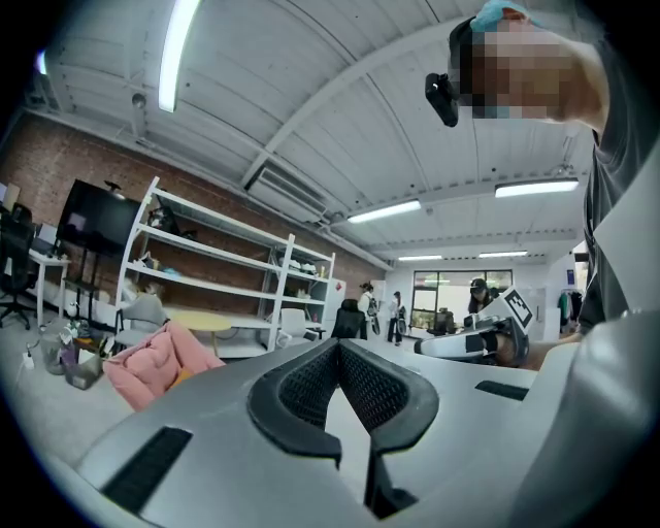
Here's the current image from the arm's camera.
how far away is the point at [365, 217] from the camera in this shot
No need to be exact.
249 centimetres
Between the point at [233, 179] and the point at [398, 236], what's closest to the camera?
the point at [233, 179]
If you measured from the camera, would the point at [405, 139] or the point at [438, 306] be closer?
the point at [405, 139]
The point at [258, 206]: less than 190 centimetres from camera? Reply YES or NO.
NO
I'd like the distance from the camera to the point at [217, 155]. No need to be exact.
184 centimetres
Estimate the true distance between the point at [233, 179] and the point at [217, 155]. No need to be exact.
62 centimetres
What's the length of the vector from the point at [365, 217] to the point at [398, 236]? No need to be exact.
184 centimetres
